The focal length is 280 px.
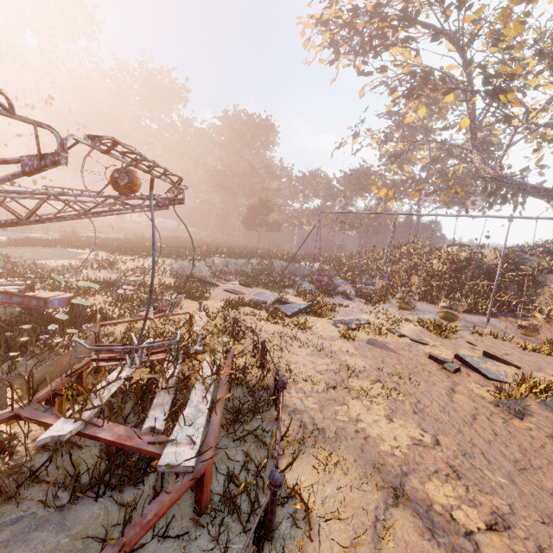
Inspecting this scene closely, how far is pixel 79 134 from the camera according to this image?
155ft

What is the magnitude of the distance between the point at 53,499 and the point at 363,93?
112 ft

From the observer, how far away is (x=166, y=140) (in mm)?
64000

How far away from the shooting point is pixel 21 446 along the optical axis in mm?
3904

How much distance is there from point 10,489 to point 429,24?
31333 millimetres

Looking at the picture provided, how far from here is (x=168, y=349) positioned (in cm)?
420

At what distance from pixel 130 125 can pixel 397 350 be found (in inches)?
2473

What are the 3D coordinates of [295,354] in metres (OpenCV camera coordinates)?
(0.56, 2.26, 7.98)

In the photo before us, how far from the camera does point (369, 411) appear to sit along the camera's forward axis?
18.2ft

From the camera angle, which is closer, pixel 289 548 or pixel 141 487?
pixel 289 548

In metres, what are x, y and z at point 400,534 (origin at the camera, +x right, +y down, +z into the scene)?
(1.47, 3.05, 3.27)

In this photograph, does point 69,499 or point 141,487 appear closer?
point 69,499

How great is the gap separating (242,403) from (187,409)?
1807 millimetres

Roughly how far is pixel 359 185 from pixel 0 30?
66.7 metres

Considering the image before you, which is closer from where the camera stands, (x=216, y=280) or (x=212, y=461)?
(x=212, y=461)

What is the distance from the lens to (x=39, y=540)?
111 inches

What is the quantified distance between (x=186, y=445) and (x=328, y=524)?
1.94 metres

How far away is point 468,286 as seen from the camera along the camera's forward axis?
20.9 metres

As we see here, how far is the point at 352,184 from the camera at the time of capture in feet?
175

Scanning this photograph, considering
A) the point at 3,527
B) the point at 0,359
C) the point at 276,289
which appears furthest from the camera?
the point at 276,289

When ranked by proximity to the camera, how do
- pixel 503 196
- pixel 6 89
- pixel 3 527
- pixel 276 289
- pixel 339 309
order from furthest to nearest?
1. pixel 6 89
2. pixel 503 196
3. pixel 276 289
4. pixel 339 309
5. pixel 3 527

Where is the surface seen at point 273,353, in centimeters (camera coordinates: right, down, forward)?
(-8, 211, 754)

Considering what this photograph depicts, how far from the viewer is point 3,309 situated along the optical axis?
8.81 m
